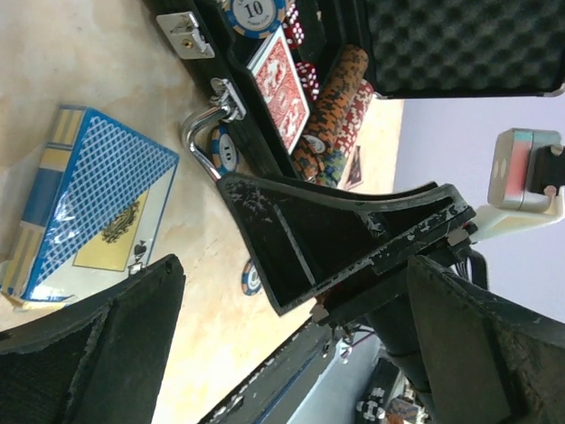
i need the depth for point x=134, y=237 0.212 m
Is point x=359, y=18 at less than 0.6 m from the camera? yes
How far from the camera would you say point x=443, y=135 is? 0.850 m
